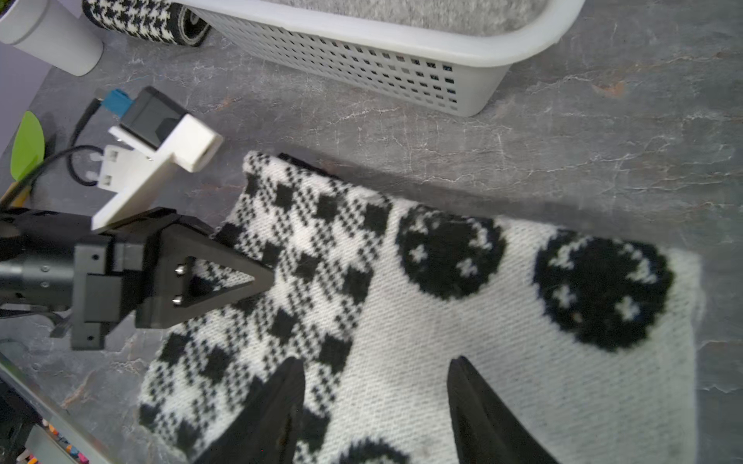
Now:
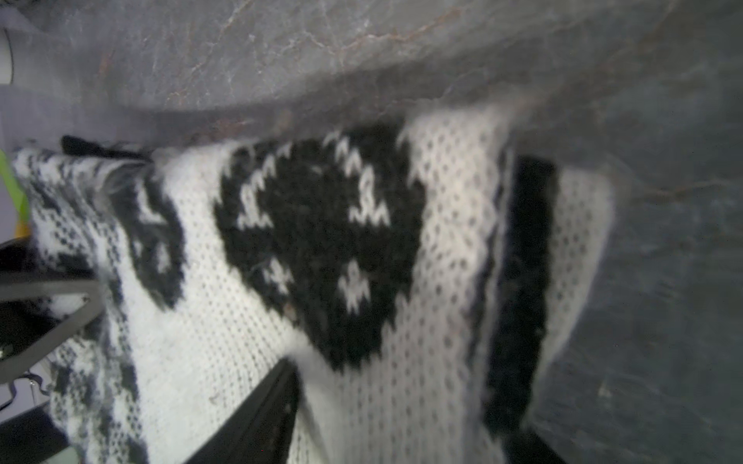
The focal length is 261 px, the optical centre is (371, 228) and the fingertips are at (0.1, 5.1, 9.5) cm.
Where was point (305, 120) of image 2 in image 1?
[384, 174]
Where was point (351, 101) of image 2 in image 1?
[412, 171]
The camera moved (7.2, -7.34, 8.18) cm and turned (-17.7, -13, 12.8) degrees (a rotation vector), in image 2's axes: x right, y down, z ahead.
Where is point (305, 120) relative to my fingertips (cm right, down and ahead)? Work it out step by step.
Same point in image 1: (384, 174)
Lens distortion: small
Without the rotation = (384, 174) rotated by (17.7, 13, -12.8) degrees = (426, 68)
Parallax in x = 426 − 305 = 121 px
Pixels from centre = 426 − 371 = 55 px
Depth = (focal length × move right − pixels from centre × move ahead) / parallax = (261 × 7.2 − 55 × 8.18) / 121 = (1879.2 − 449.9) / 121 = 1429.3 / 121 = 11.8 cm
Right of the camera ≈ -3.0 cm
Down from the camera ≈ -4.5 cm
From the fingertips = (right, down, depth) − fingertips = (-3.0, -4.5, 11.8) − (0.1, 5.1, 9.5) = (-3.1, -9.6, 2.3) cm
Between the fingers? no
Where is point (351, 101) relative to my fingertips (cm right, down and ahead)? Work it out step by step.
Same point in image 1: (412, 171)
Lens distortion: small
Without the rotation = (412, 171) rotated by (17.7, 13, -12.8) degrees = (459, 53)
Parallax in x = 459 − 351 = 108 px
Pixels from centre = 459 − 371 = 88 px
Depth = (focal length × move right − pixels from centre × move ahead) / parallax = (261 × 7.2 − 88 × 8.18) / 108 = (1879.2 − 719.84) / 108 = 1159.36 / 108 = 10.7 cm
Right of the camera ≈ -0.8 cm
Down from the camera ≈ -4.9 cm
From the fingertips = (right, down, depth) − fingertips = (-0.8, -4.9, 10.7) − (0.1, 5.1, 9.5) = (-0.9, -10.0, 1.2) cm
Between the fingers? no
